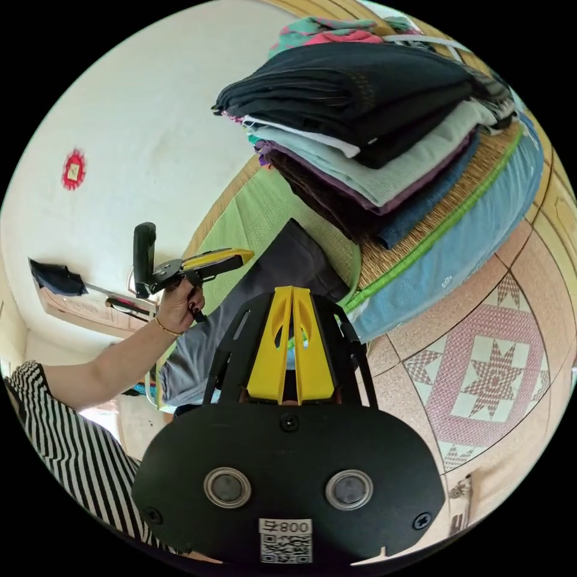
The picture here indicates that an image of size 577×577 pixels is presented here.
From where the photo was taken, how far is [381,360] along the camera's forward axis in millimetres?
721

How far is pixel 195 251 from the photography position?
37.18 inches

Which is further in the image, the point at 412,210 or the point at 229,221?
the point at 229,221

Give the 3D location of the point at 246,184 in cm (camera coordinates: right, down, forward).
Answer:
(-22.3, -52.7, 70.9)

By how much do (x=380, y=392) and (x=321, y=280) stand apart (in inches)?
29.65

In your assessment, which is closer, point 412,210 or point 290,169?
point 412,210

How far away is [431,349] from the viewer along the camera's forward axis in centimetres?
58.8

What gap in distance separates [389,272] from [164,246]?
1.43m

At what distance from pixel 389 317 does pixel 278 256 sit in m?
0.26

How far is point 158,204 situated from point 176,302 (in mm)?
1047

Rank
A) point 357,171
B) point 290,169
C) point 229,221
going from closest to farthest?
point 357,171 < point 290,169 < point 229,221

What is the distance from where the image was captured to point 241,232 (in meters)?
0.58

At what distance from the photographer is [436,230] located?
0.18 m

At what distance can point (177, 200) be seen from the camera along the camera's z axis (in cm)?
84.8

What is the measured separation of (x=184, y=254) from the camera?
1169 mm

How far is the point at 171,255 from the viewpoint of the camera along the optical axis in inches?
45.44

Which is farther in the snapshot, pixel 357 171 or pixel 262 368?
pixel 357 171

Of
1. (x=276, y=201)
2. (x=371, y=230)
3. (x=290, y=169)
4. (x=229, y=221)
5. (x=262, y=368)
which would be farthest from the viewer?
(x=229, y=221)

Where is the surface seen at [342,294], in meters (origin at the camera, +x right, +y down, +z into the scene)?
(0.079, 0.002, 0.261)

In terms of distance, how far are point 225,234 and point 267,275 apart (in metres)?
0.44

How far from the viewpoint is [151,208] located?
789mm

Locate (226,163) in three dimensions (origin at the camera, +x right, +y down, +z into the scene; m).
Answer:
(-0.390, -0.775, 0.796)

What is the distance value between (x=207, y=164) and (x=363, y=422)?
1188 millimetres
